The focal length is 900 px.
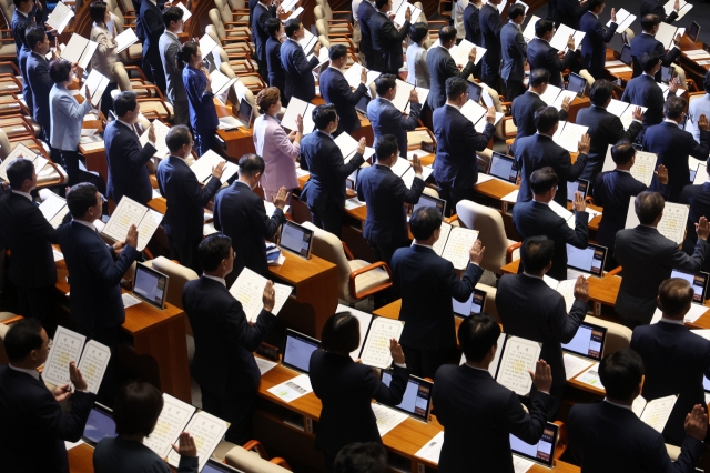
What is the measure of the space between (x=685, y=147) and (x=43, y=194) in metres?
5.17

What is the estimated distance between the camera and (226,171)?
7129 millimetres

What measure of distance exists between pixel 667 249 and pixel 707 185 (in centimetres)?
131

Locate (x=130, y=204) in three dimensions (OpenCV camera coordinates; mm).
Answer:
(-1417, -199, 5688)

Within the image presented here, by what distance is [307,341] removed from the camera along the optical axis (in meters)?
5.13

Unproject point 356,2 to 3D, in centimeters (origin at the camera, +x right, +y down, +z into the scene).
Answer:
(2, -324, 1252)

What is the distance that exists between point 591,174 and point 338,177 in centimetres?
230

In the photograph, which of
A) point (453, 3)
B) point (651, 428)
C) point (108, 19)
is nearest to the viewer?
point (651, 428)

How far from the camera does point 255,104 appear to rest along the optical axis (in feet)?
31.3

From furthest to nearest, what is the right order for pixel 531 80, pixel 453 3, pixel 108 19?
pixel 453 3 → pixel 108 19 → pixel 531 80

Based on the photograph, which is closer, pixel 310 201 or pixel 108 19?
pixel 310 201

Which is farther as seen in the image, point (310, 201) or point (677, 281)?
point (310, 201)

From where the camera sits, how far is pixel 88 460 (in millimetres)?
4582

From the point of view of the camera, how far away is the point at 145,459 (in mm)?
3578

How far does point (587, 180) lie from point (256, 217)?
3.10 metres

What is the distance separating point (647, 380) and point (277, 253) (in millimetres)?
2795

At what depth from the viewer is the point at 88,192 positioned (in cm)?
536

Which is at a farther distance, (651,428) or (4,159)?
(4,159)

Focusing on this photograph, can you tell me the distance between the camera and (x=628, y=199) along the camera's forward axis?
258 inches

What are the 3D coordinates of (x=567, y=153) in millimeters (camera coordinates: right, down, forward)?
(1669, -649, 7082)

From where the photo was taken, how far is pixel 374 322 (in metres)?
4.71

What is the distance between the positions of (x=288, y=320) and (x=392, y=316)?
3.61 feet

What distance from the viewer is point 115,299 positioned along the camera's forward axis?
18.0 feet
